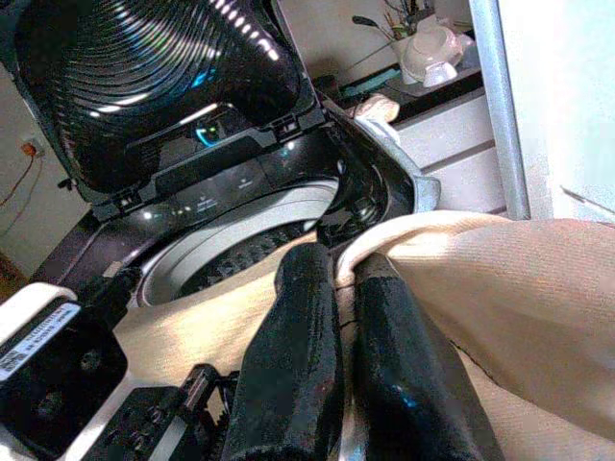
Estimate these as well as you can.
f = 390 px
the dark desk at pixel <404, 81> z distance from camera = 101 centimetres.
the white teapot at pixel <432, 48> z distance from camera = 92 centimetres.
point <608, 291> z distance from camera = 7 centimetres.
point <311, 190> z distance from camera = 72 centimetres.
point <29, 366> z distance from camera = 12 centimetres.
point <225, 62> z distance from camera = 60 centimetres.
